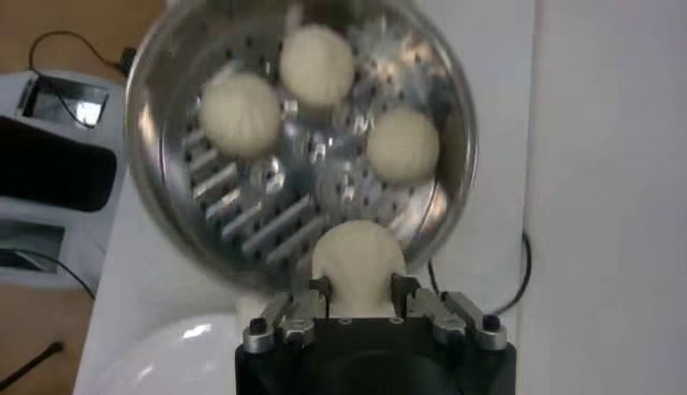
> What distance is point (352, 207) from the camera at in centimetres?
36.7 centimetres.
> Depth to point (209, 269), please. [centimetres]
26.9 centimetres.
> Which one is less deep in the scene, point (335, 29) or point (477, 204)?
Point (335, 29).
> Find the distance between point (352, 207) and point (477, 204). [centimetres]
26.5 centimetres.
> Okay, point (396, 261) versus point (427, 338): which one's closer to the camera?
Point (427, 338).
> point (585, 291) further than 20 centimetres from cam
Yep.
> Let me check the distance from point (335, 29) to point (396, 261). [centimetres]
26.5 centimetres.
